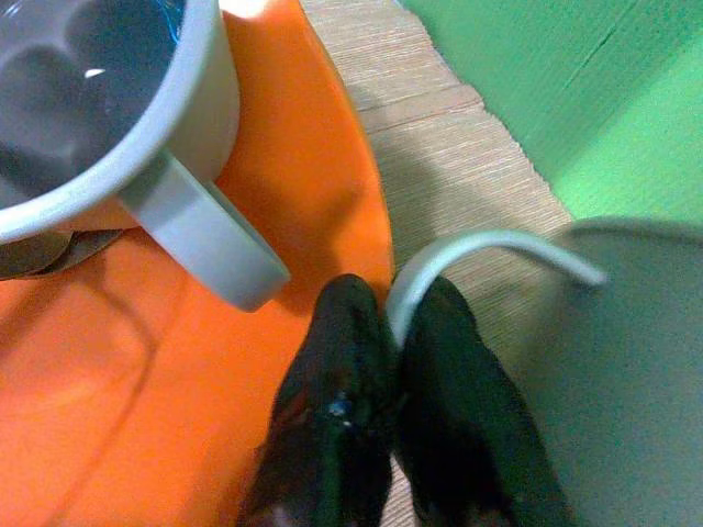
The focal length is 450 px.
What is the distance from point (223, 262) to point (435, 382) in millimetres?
43

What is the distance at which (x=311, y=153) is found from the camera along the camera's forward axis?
12.2 cm

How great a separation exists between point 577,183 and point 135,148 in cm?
18.3

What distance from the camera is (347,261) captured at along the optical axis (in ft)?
0.366

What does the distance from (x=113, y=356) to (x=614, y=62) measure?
0.204 meters

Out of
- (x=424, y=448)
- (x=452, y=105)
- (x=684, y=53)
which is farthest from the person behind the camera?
(x=452, y=105)

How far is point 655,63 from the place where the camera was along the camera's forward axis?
14.7 centimetres

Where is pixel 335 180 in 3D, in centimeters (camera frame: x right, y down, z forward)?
(-0.4, -2.1, 11.9)

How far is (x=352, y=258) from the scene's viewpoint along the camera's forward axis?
11.1 cm

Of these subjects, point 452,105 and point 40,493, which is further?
point 452,105

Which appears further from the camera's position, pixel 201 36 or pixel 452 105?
pixel 452 105

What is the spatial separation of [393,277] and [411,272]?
0.047 ft

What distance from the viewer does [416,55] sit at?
0.234 meters

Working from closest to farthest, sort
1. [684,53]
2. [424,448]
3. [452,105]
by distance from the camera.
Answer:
[424,448], [684,53], [452,105]

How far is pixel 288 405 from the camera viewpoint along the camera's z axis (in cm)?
6.5

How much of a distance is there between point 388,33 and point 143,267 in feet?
0.574

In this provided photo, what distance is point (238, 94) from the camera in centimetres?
12.1

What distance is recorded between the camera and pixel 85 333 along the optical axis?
14.8 centimetres

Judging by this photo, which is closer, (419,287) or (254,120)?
(419,287)

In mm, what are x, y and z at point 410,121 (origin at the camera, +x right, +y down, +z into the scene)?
(29, -66, 214)

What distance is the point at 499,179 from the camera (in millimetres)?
209

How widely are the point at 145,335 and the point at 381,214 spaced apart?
3.66 inches

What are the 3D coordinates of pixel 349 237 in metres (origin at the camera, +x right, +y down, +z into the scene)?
(0.000, -0.005, 0.113)
